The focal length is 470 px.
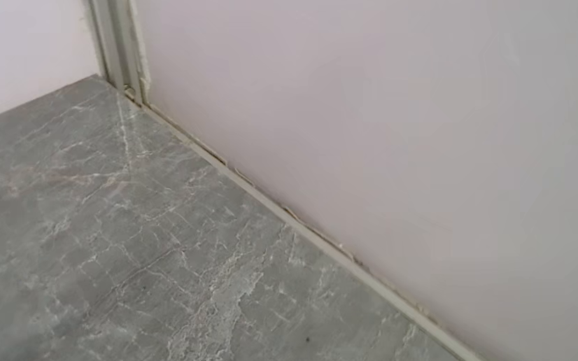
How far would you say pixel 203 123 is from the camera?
1.438 feet

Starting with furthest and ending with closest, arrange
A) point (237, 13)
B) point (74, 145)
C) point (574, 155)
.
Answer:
1. point (74, 145)
2. point (237, 13)
3. point (574, 155)

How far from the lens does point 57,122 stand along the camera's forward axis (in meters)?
0.43

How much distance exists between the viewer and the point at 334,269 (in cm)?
32.9

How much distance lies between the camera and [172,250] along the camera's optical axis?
32.6 cm

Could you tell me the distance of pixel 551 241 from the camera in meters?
0.27

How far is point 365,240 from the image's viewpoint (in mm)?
350

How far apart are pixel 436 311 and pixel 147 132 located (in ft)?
0.91

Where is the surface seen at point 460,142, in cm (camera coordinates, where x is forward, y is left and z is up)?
(28.2, -9.3, 1.8)

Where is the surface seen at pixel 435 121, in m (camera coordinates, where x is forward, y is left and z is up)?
(0.288, -0.081, 0.029)

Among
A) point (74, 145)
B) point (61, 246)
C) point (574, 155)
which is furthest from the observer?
point (74, 145)

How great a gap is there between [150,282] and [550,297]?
9.40 inches

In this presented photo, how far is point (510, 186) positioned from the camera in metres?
0.27

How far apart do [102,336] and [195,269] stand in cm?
7.4

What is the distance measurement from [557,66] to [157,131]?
307mm

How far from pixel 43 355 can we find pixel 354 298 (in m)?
0.20

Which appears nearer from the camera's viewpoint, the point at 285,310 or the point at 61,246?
the point at 285,310

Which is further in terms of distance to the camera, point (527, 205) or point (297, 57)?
point (297, 57)

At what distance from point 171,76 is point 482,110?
11.43 inches

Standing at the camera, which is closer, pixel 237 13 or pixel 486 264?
pixel 486 264

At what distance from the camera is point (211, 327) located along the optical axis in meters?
0.28

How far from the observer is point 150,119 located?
17.25 inches

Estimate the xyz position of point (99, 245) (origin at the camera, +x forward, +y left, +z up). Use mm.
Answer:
(324, 139, -44)
